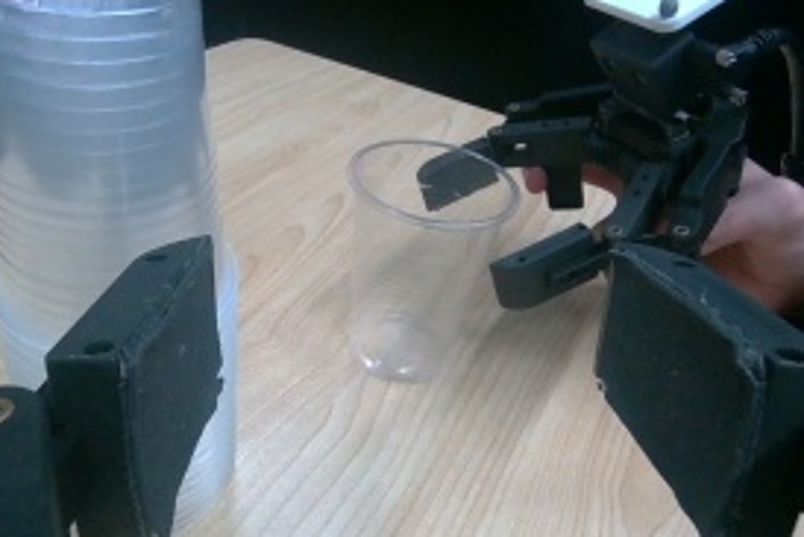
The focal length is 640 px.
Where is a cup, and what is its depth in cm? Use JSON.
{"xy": [424, 247], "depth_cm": 25.6}
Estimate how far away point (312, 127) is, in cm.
51.1
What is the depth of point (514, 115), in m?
0.334
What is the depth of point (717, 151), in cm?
25.8
